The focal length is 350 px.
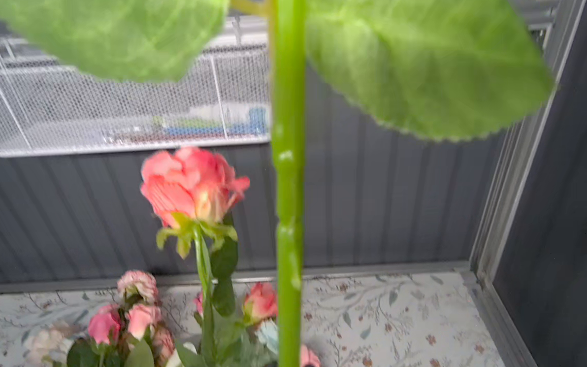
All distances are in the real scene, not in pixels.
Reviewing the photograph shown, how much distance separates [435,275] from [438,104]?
0.707 meters

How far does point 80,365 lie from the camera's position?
52.7 cm

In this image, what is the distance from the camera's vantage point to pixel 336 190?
650 mm

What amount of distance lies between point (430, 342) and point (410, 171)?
0.903ft

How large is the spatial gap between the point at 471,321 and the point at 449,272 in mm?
106

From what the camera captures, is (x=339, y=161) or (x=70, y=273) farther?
(x=70, y=273)

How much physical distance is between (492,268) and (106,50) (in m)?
0.798

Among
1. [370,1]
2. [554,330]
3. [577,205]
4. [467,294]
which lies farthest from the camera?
[467,294]

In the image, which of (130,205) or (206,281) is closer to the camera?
(206,281)

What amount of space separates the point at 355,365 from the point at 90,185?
56.2 centimetres

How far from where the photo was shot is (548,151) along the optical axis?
52.7 cm

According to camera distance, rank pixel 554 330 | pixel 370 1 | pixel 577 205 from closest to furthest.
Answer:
pixel 370 1, pixel 577 205, pixel 554 330

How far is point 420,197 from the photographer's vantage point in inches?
25.84

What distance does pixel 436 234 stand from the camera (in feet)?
2.317

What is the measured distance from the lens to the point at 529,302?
23.40 inches

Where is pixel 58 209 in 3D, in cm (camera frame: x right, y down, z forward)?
(-46.3, 4.9, 68.0)

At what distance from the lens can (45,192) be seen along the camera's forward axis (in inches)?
25.90

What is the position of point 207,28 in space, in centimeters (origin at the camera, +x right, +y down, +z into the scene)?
(-1.6, -2.7, 6.6)

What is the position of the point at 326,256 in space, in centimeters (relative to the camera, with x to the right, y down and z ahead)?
(7.0, 14.7, 74.2)

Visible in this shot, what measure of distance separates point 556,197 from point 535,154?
78mm

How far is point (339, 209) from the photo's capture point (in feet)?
2.212

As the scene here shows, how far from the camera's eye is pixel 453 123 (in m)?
0.061

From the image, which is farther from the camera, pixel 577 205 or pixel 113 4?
pixel 577 205
